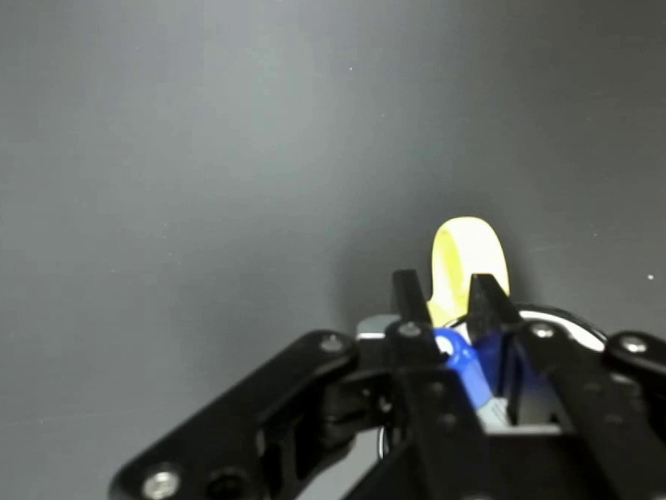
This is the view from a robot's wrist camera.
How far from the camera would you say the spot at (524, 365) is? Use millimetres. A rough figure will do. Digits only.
118
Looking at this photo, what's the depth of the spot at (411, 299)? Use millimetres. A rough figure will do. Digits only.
145
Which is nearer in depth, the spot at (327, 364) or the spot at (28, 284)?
spot at (327, 364)
